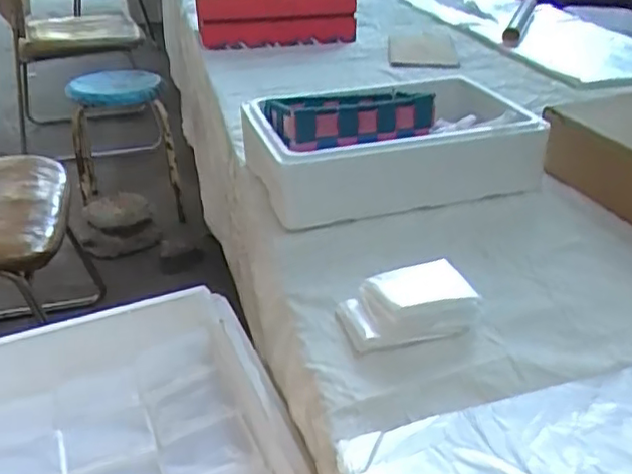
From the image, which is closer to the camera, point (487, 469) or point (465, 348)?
point (487, 469)

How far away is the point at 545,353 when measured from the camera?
521 mm

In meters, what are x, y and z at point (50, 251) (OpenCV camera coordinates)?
(-0.443, 0.024, 1.078)

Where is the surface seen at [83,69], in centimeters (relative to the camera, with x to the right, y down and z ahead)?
(-73.0, -52.6, 203.0)

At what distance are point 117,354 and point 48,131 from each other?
194.1 centimetres

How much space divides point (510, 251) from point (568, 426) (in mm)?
231

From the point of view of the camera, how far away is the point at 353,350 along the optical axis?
1.761ft

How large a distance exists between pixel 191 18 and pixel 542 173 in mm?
1204

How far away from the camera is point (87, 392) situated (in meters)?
0.662

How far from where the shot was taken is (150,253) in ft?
5.499

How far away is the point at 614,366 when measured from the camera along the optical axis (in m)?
0.495

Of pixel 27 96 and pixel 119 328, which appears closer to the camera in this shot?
pixel 119 328

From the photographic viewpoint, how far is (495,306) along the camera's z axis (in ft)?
1.894

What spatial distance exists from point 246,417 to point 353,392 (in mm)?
171

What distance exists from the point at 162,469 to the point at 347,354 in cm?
20.4

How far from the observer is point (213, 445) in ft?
1.940

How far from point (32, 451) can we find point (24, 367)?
96mm

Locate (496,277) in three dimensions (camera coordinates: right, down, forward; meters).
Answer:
(0.172, 0.039, 0.612)

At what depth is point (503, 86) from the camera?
105.8 cm

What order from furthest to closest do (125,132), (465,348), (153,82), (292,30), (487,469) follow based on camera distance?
(125,132), (153,82), (292,30), (465,348), (487,469)

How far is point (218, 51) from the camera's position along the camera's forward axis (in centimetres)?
130.2

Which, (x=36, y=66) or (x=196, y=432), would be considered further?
(x=36, y=66)

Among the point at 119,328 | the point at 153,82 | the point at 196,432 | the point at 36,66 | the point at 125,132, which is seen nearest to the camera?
the point at 196,432
